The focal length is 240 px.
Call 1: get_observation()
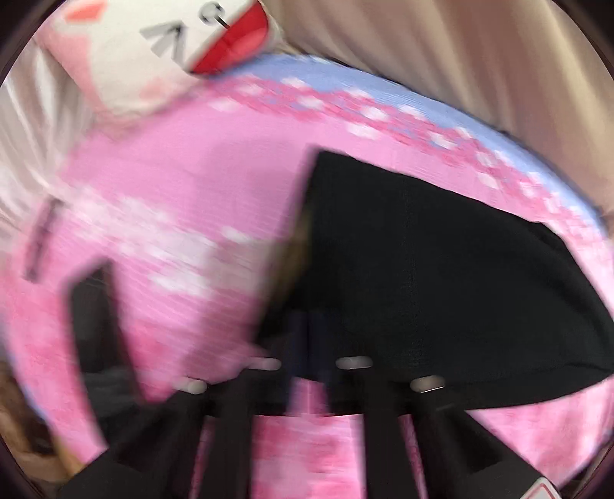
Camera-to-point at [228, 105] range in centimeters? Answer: 27.1
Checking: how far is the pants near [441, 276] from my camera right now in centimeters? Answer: 16.3
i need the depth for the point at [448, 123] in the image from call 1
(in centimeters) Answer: 30.7
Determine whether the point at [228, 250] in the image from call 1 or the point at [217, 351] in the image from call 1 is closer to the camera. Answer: point at [217, 351] in the image from call 1
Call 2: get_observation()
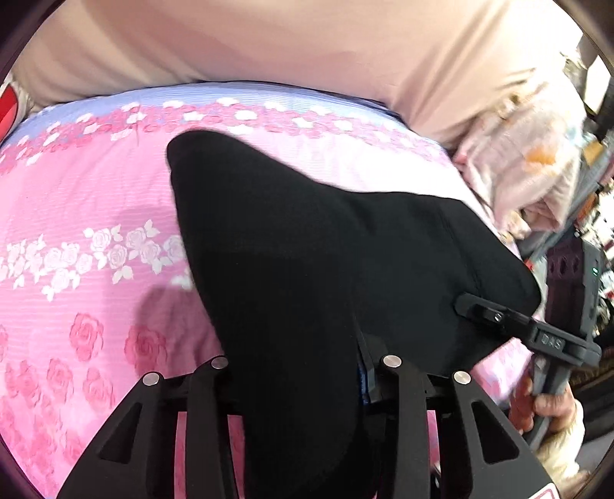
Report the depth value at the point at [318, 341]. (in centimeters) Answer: 8.2
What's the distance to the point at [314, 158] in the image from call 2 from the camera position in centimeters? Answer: 33.0
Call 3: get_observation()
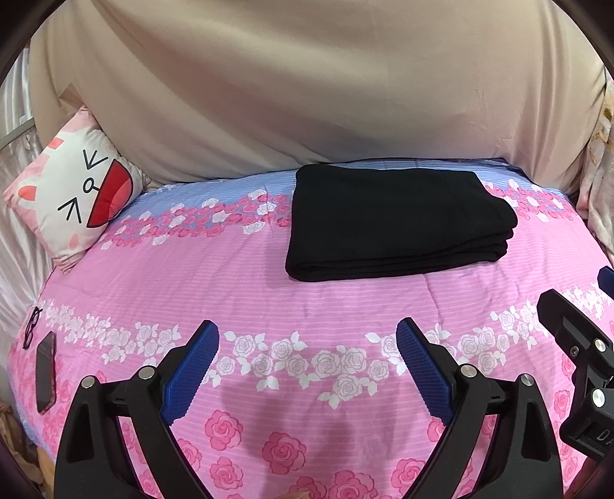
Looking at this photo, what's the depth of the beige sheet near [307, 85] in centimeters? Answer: 29.8
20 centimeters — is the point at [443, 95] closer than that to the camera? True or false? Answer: false
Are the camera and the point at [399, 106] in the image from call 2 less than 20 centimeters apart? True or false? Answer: false
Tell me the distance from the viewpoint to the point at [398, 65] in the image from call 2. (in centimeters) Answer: 36.6
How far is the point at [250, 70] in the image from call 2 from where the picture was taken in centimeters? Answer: 35.2
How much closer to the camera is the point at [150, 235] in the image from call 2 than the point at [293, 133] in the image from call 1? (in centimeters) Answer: 6.4
